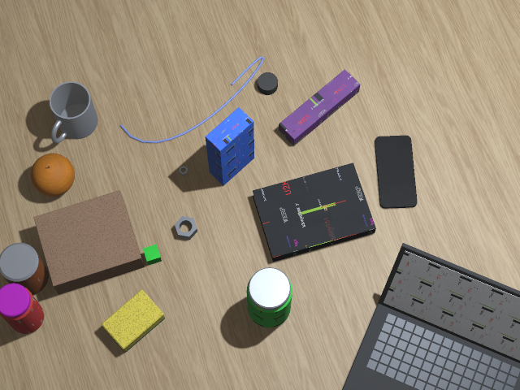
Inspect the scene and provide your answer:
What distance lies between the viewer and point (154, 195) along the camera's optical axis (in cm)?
216.2

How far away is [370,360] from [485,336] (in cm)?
21.6

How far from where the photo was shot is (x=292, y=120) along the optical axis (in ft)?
7.141

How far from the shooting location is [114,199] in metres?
2.092

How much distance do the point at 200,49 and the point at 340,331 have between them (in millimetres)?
654

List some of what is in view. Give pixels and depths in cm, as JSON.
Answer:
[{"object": "cap", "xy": [267, 84], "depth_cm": 221.9}, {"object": "jar", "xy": [20, 309], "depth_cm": 194.5}]

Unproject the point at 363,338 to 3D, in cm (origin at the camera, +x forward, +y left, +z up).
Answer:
(205.4, -19.4, -26.8)

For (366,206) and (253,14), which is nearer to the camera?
(366,206)

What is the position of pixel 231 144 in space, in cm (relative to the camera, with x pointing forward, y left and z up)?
(201.3, 5.3, 9.3)

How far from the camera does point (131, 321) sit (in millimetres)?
2041

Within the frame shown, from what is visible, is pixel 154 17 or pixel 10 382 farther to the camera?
pixel 154 17

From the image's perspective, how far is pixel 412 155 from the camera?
2182 mm

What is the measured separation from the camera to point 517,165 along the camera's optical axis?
7.164 feet

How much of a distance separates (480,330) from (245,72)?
0.704 metres

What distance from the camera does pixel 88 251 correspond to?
6.749 ft

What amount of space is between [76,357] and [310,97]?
68.2 centimetres

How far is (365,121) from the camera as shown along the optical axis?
7.270 feet
